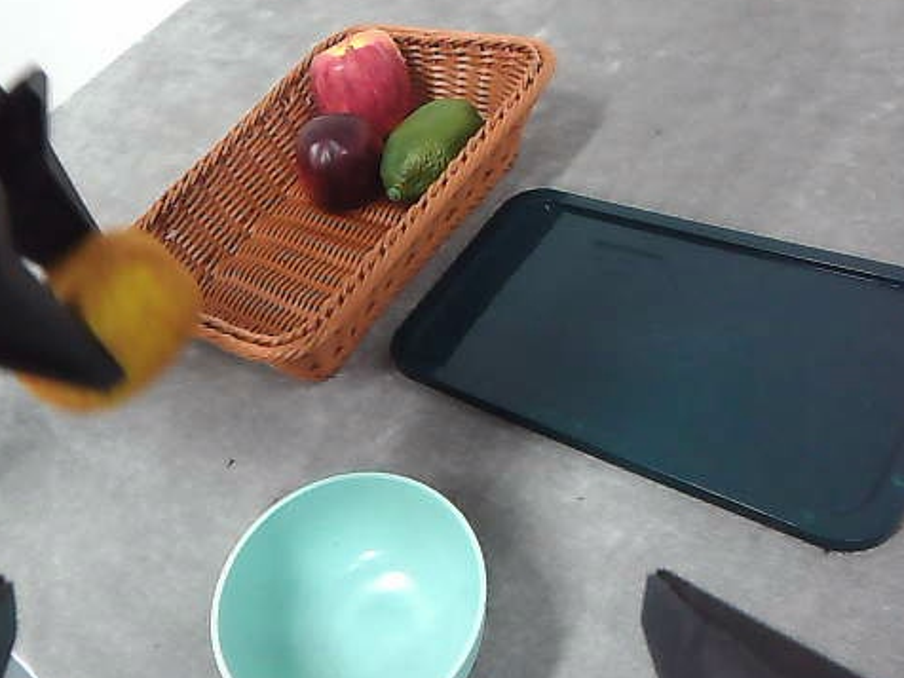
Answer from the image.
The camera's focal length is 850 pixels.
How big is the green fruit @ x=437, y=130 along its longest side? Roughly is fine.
~0.07 metres
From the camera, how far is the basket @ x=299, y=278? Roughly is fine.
~0.57 metres
